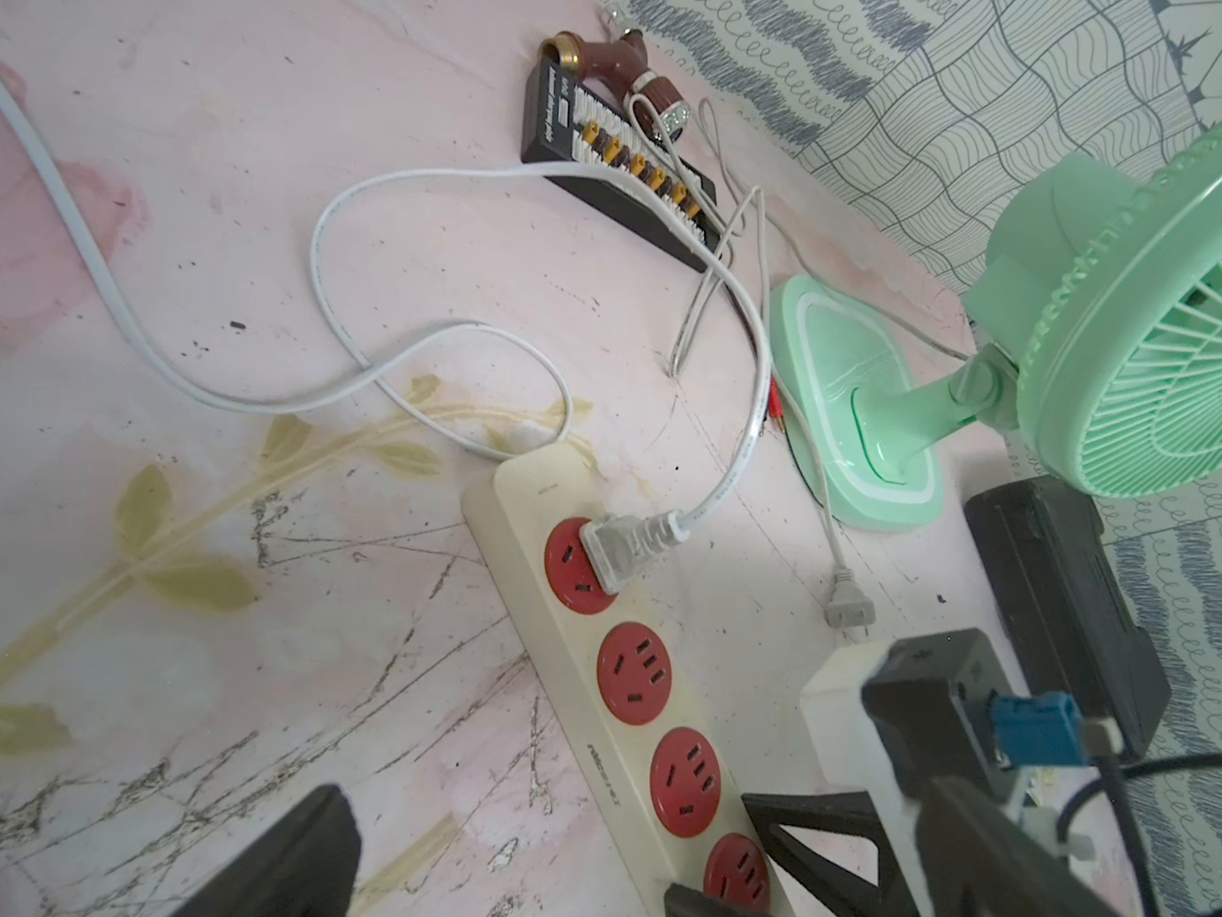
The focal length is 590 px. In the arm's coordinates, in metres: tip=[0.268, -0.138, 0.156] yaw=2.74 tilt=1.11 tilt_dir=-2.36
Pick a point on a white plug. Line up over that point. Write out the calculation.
White plug: pixel (620, 552)
Going straight down, the gripper lands at: (377, 825)
Offset right in the picture ≈ 0.061 m
Offset up in the picture ≈ 0.089 m
Picture right, in the arm's axes = (cos(yaw), sin(yaw)) = (cos(2.74), sin(2.74)) = (-0.920, 0.391)
Picture up, in the arm's axes = (-sin(yaw), cos(yaw)) = (-0.391, -0.920)
Move = offset right * picture right + offset up * picture up = 0.061 * (-0.920, 0.391) + 0.089 * (-0.391, -0.920) = (-0.091, -0.058) m
Goal = tip + move = (0.268, -0.138) + (-0.091, -0.058) = (0.177, -0.196) m
Distance to move = sqrt((-0.091)^2 + (-0.058)^2) = 0.108 m
Lined up before the move (within 0.02 m)? 0.108 >= 0.02, so no
